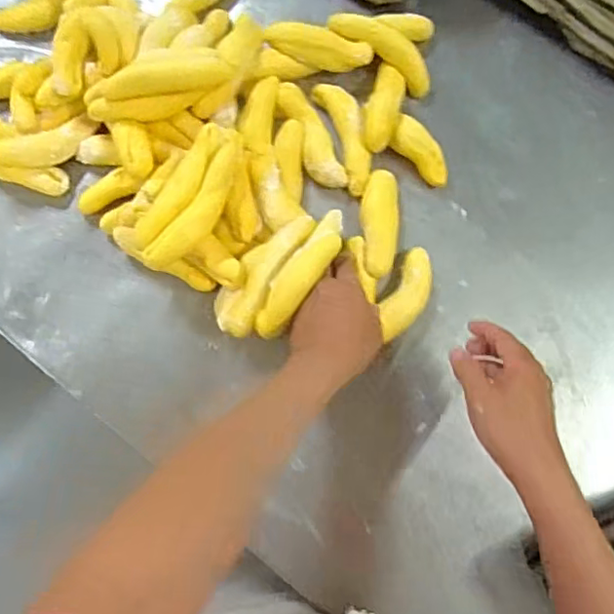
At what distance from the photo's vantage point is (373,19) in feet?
2.133

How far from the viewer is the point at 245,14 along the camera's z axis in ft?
2.273

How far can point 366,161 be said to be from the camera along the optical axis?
0.629 m

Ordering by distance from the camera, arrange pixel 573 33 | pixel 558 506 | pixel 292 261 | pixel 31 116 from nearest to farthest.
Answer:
pixel 558 506 → pixel 292 261 → pixel 31 116 → pixel 573 33

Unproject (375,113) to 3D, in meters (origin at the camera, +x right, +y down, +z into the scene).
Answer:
(0.074, -0.209, 0.620)

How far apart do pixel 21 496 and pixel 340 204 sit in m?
1.149

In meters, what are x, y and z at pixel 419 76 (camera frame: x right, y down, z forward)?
(0.130, -0.266, 0.662)

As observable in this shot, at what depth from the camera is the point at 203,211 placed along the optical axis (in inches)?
22.26

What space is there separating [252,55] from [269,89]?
4.2 centimetres

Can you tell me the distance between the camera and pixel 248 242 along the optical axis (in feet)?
1.944

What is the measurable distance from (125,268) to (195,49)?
9.72 inches

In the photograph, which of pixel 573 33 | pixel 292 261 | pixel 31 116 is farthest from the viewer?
pixel 573 33

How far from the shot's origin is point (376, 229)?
616 millimetres

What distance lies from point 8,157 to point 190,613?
49.7 cm

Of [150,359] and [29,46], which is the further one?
[29,46]

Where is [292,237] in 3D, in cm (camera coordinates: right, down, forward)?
(-1.4, -6.9, 56.9)

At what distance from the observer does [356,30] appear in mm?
644

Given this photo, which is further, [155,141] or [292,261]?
[155,141]

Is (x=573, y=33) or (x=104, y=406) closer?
(x=104, y=406)

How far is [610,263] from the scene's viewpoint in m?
0.630

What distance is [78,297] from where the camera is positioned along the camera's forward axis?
61.3 centimetres

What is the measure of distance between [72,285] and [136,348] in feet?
0.326

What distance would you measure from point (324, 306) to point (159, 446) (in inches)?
9.05
